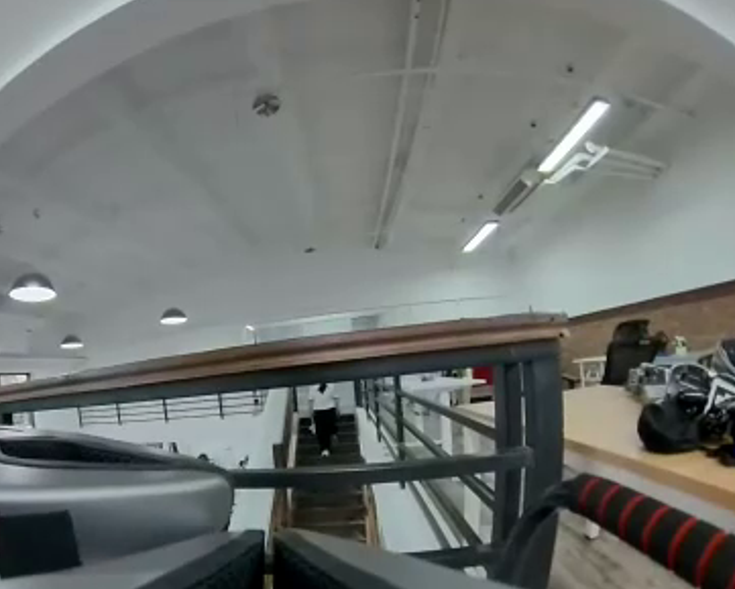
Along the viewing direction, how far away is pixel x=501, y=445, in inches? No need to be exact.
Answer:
Approximately 25 in.
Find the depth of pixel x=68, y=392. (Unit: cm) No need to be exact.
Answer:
Approximately 42 cm.
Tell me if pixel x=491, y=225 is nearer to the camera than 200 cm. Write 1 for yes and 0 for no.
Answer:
0
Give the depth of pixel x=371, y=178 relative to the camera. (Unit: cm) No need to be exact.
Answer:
Approximately 453 cm.
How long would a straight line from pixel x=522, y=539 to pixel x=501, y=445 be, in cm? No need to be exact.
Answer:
Approximately 38 cm.
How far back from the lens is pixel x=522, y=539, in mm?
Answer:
Approximately 278 mm.
